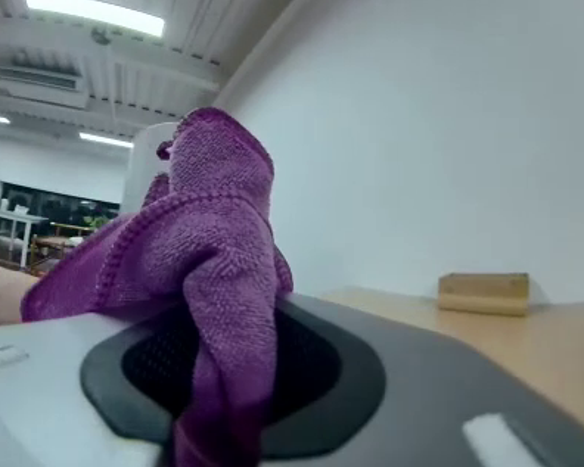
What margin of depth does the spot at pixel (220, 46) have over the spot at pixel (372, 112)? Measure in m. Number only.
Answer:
0.8
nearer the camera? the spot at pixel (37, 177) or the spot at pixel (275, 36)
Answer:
spot at pixel (275, 36)
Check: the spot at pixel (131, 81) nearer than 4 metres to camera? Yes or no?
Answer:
yes
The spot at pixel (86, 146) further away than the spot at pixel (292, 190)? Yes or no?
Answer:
yes
